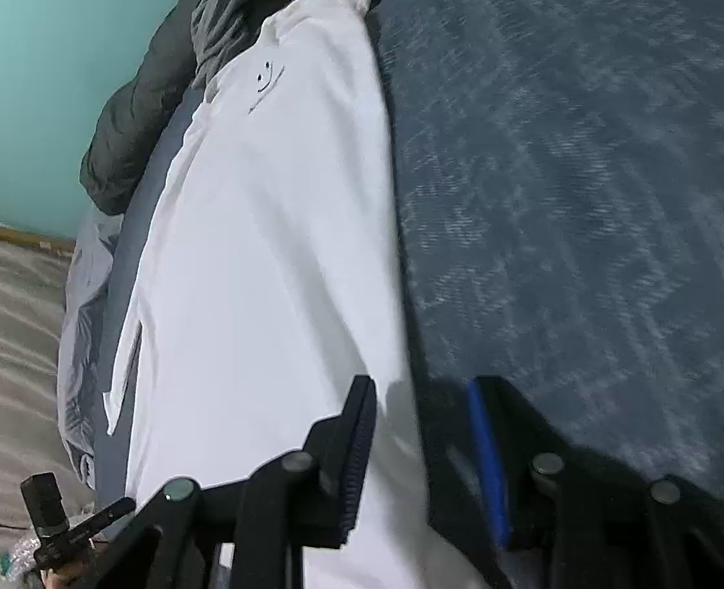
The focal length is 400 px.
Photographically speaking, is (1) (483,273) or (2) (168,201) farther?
(2) (168,201)

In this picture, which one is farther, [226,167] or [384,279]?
[226,167]

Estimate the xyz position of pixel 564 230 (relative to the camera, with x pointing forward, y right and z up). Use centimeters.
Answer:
(9.9, 5.6, 1.8)

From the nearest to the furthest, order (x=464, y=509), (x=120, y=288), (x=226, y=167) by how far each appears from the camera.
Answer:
(x=464, y=509), (x=226, y=167), (x=120, y=288)

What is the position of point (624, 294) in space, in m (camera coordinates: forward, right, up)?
(0.080, 0.063, 0.000)

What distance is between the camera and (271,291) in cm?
22.7

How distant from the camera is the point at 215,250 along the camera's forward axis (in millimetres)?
334

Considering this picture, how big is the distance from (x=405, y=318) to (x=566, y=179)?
0.076 m

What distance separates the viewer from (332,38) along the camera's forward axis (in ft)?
0.919

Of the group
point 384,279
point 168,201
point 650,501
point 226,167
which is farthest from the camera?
point 168,201

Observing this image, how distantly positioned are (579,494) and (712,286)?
2.13 inches

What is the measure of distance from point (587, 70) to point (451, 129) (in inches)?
2.54

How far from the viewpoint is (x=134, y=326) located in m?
0.593

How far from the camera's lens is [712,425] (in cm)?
5.5

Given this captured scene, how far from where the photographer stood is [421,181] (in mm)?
161

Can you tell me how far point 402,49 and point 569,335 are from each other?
8.18 inches

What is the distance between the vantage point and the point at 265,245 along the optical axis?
248mm

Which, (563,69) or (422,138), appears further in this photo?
(422,138)

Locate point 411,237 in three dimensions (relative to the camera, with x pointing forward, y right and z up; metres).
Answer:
(0.156, 0.020, 0.023)

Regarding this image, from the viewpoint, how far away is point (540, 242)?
105mm

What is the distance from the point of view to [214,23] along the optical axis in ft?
1.921

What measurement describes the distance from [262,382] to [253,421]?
2.5 cm

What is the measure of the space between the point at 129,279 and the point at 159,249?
392 millimetres
